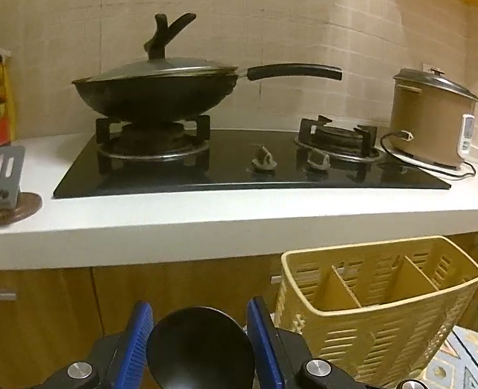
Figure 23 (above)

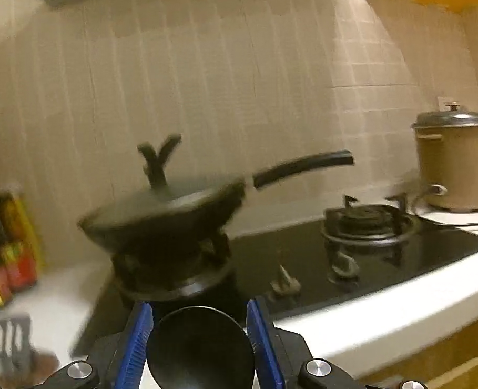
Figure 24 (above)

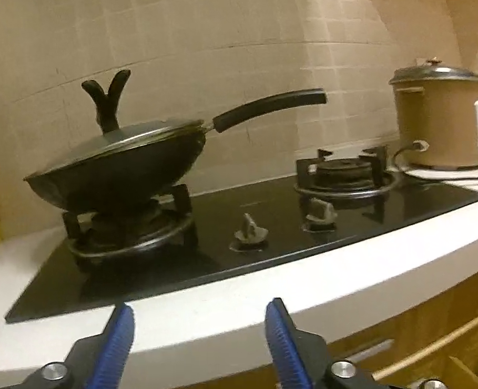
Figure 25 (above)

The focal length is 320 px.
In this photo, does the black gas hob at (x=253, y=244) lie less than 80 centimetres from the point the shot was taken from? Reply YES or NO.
YES
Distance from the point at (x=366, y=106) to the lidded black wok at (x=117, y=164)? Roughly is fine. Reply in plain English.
Taking depth into account, the lidded black wok at (x=117, y=164) and the point at (x=366, y=106) are 80 centimetres apart.
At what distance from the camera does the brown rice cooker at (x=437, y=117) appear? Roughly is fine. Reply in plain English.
In camera coordinates, the brown rice cooker at (x=437, y=117) has a depth of 64 centimetres.
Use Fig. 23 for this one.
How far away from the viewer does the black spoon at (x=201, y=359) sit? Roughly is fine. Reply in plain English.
The distance from the camera to the black spoon at (x=201, y=359) is 10 centimetres.
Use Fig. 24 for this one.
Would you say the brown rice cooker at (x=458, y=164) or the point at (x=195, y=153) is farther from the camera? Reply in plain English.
As for the brown rice cooker at (x=458, y=164) and the point at (x=195, y=153), the farther away is the point at (x=195, y=153).
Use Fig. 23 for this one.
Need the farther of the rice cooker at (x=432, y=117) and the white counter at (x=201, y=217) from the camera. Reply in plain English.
Between the rice cooker at (x=432, y=117) and the white counter at (x=201, y=217), the more distant from the lens is the rice cooker.
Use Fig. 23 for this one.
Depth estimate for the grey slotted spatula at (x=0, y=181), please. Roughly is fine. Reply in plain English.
From the lens, the grey slotted spatula at (x=0, y=181) is about 30 centimetres away.
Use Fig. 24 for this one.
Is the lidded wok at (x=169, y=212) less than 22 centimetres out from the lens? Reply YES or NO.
NO
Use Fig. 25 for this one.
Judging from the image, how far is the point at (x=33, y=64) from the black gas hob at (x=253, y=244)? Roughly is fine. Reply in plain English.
The vector from the point at (x=33, y=64) to the black gas hob at (x=253, y=244) has a length of 72 centimetres.
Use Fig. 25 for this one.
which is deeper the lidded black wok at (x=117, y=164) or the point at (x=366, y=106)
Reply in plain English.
Depth comparison of the lidded black wok at (x=117, y=164) and the point at (x=366, y=106): the farther is the point at (x=366, y=106).
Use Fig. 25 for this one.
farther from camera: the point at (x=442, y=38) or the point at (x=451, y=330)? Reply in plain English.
Depth comparison of the point at (x=442, y=38) and the point at (x=451, y=330): the farther is the point at (x=442, y=38).
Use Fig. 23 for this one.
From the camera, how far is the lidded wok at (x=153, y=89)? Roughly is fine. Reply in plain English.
The depth at the lidded wok at (x=153, y=89) is 47 centimetres.
